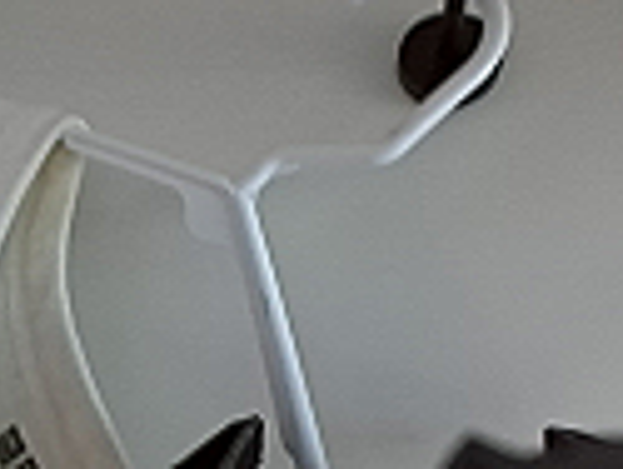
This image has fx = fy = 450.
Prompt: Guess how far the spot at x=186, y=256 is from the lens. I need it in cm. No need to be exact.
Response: About 20 centimeters from the camera.

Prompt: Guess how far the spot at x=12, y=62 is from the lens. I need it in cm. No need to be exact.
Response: About 27 centimeters from the camera.

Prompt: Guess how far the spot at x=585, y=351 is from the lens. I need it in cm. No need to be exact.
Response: About 16 centimeters from the camera.

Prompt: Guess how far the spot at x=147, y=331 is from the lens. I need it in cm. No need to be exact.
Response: About 19 centimeters from the camera.

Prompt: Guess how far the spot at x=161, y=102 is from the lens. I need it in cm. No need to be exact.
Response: About 24 centimeters from the camera.

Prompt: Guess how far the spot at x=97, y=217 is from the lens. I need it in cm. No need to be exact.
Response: About 22 centimeters from the camera.

